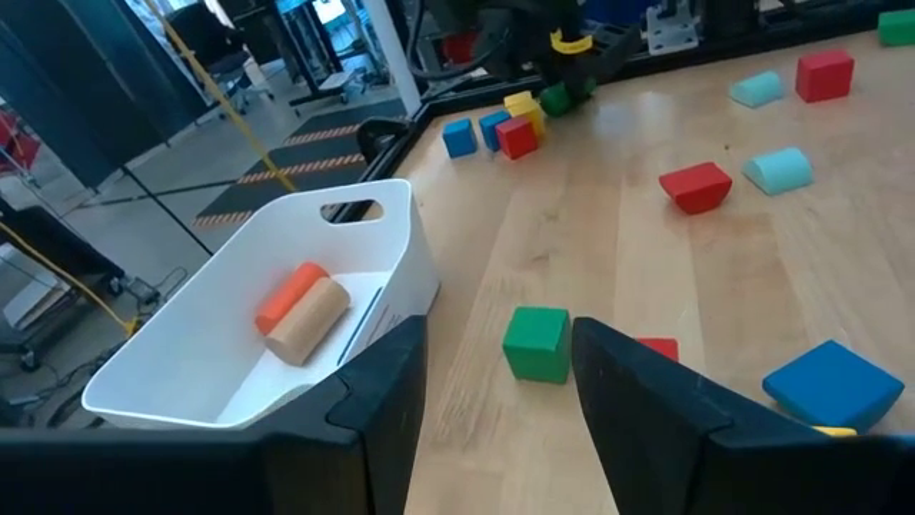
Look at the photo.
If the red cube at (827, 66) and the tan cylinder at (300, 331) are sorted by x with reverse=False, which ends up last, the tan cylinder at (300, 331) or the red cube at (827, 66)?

The red cube

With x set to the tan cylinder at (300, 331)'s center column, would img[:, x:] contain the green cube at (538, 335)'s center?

Yes

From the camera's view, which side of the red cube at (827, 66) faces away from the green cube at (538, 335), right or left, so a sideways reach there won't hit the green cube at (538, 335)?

Right

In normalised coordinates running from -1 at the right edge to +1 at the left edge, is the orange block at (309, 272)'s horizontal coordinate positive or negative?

Positive

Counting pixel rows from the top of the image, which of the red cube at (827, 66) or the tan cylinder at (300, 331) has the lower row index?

The red cube

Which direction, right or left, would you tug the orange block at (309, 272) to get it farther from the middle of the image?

Left

